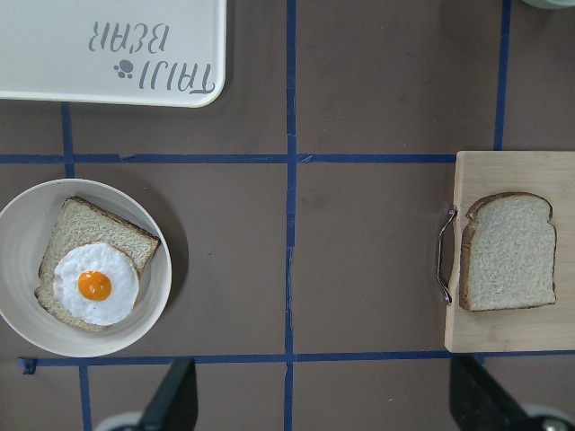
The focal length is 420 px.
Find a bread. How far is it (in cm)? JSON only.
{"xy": [509, 237], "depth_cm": 46.5}
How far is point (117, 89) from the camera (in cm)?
44.7
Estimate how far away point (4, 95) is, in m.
0.44
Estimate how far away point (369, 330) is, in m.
0.50
